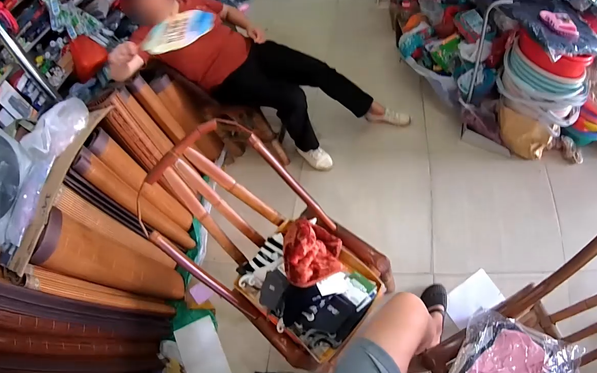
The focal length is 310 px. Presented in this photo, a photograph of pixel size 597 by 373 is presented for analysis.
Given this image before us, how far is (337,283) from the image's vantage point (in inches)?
28.49

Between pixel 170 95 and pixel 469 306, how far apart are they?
1479mm

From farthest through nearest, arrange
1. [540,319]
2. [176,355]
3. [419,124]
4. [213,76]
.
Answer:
[419,124]
[213,76]
[176,355]
[540,319]

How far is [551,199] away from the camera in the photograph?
1021 mm

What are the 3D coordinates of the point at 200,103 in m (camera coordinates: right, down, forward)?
(-0.444, -0.376, 1.329)

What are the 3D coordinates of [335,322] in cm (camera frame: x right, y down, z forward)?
(8.4, 32.1, 68.4)

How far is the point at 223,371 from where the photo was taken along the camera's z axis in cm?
100.3

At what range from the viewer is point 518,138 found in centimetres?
108.3

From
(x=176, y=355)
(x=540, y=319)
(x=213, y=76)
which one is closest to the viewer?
(x=540, y=319)

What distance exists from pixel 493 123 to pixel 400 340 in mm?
1107

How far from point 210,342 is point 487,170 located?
1360 millimetres

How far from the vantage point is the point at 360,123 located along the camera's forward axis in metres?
1.55

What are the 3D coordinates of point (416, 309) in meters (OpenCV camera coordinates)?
(0.249, 0.259, 0.593)

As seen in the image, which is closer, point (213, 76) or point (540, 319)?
point (540, 319)

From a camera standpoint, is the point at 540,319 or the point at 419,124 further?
the point at 419,124

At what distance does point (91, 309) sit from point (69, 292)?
0.11 meters

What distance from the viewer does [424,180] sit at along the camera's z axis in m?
1.27

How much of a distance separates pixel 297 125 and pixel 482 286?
0.94 metres

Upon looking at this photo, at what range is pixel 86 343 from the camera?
0.79 m

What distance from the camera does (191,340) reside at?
1.09 metres

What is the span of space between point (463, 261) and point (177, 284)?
116.7 cm

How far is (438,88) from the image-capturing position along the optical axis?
1361mm
